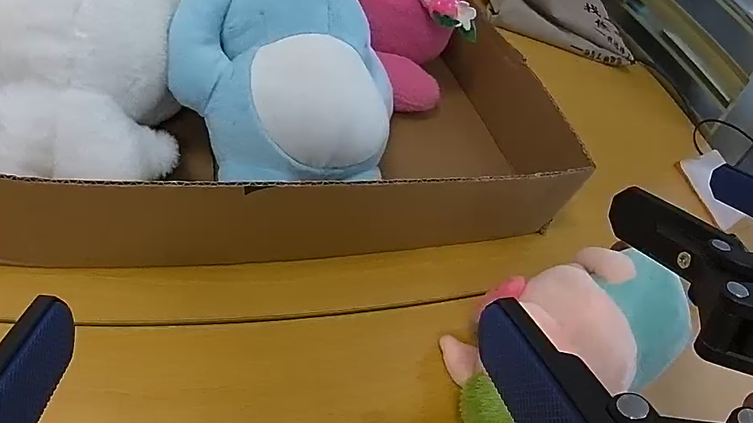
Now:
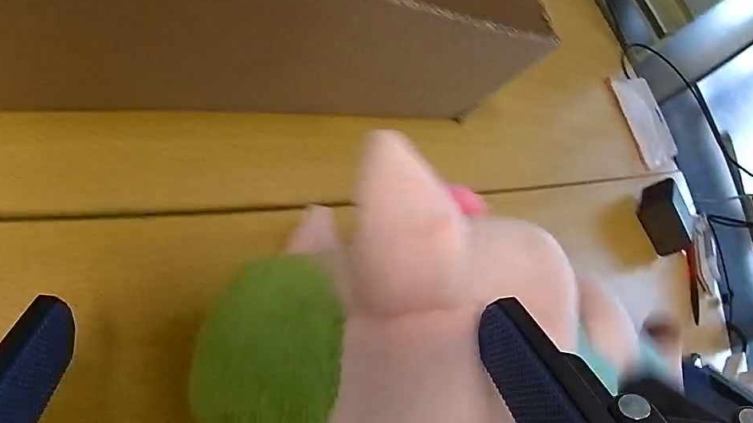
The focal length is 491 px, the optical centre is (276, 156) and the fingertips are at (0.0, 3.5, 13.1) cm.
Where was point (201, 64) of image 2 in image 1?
[384, 228]
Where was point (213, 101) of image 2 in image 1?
[389, 246]
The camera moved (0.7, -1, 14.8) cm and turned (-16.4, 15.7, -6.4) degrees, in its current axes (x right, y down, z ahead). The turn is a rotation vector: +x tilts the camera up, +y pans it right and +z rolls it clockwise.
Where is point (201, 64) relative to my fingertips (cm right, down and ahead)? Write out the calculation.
Match in image 1: (384, 228)
Lens distortion: too large to triangulate
Depth ≈ 16.1 cm
Right of the camera = (x − centre x) × depth / focal length = (201 − 276) × 16.1 / 491 = -2.5 cm
Down from the camera = (y − centre y) × depth / focal length = (64 − 156) × 16.1 / 491 = -3.0 cm
Offset = (right, down, depth) − fingertips = (-2.5, -3.0, 16.1) − (0.0, 3.5, 13.1) = (-2.5, -6.5, 3.0) cm
Would the fingertips close on that exact spot? no
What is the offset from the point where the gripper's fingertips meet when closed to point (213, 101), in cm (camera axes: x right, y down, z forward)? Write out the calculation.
Match in image 1: (389, 246)
Lens distortion: too large to triangulate
Depth ≈ 18.9 cm
Right of the camera = (x − centre x) × depth / focal length = (213 − 276) × 18.9 / 491 = -2.4 cm
Down from the camera = (y − centre y) × depth / focal length = (101 − 156) × 18.9 / 491 = -2.1 cm
Offset = (right, down, depth) − fingertips = (-2.4, -2.1, 18.9) − (0.0, 3.5, 13.1) = (-2.4, -5.6, 5.8) cm
Would the fingertips close on that exact spot? no
